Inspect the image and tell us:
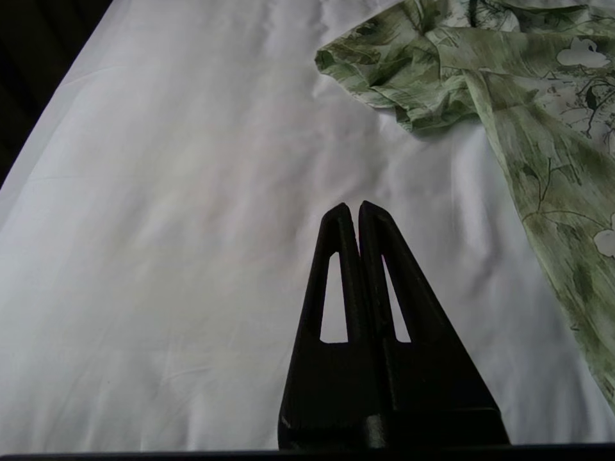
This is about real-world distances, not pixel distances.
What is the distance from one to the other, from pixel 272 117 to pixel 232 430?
0.28m

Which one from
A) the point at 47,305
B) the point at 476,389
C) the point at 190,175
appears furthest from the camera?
the point at 190,175

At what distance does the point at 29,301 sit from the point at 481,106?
0.40 metres

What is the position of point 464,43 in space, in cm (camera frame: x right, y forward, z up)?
(17.7, 46.8, 21.2)

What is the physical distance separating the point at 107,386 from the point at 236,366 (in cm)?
8.9

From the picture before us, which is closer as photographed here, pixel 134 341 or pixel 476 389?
pixel 476 389

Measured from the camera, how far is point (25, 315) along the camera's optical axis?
0.31 metres

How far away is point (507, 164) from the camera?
34.6cm

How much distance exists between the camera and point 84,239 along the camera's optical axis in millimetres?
328

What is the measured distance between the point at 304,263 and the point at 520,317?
16.3 centimetres

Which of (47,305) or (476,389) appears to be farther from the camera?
(47,305)

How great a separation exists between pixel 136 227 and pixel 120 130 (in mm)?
112

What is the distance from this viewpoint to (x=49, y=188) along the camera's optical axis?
35.3cm

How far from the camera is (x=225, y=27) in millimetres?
507

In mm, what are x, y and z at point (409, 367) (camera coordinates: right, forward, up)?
(20, 79, -26)

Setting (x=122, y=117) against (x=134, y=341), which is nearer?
(x=134, y=341)

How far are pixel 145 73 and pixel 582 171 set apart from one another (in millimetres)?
431

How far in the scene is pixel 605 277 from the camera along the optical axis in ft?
0.99

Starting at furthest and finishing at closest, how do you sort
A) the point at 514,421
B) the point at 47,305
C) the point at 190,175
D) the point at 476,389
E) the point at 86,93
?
the point at 86,93, the point at 190,175, the point at 47,305, the point at 514,421, the point at 476,389

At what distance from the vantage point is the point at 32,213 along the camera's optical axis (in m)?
0.34

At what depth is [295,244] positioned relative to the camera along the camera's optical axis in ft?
1.08

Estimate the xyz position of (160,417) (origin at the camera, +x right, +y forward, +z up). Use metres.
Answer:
(-0.098, 0.276, -0.125)

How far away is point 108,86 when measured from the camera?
424 millimetres
